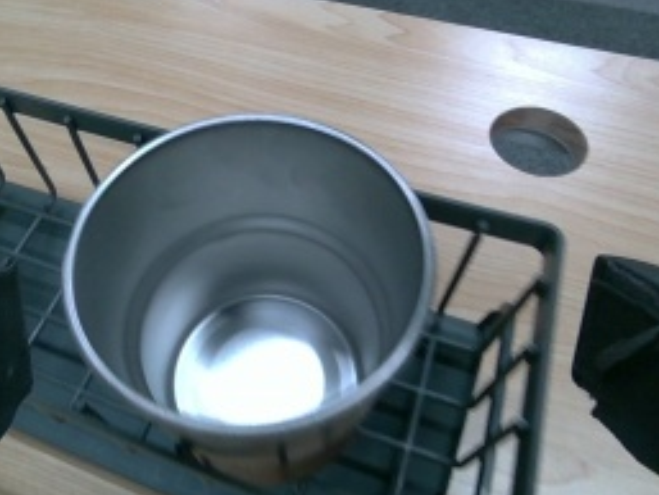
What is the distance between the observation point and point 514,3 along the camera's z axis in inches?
56.06

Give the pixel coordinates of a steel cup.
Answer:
(262, 226)

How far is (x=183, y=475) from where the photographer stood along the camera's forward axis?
199 mm

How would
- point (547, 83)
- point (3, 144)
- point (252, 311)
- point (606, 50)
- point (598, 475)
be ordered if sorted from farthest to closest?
1. point (606, 50)
2. point (547, 83)
3. point (3, 144)
4. point (598, 475)
5. point (252, 311)

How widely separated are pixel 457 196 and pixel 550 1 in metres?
1.36

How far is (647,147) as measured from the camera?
31.5 centimetres

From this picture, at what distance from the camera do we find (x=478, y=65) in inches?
13.57

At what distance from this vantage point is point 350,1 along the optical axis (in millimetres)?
1423

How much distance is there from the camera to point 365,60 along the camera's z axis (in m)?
0.34

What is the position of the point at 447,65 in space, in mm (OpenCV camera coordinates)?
(69, -109, 344)

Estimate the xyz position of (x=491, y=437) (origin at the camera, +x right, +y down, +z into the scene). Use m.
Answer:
(0.044, 0.053, 0.164)

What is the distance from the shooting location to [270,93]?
32.7 centimetres

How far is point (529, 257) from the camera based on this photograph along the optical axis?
0.28m

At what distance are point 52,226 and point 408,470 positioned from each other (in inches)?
6.78

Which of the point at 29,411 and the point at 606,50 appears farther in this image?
the point at 606,50

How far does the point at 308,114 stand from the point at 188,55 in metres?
0.09

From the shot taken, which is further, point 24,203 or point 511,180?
point 511,180

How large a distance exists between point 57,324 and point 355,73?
223mm
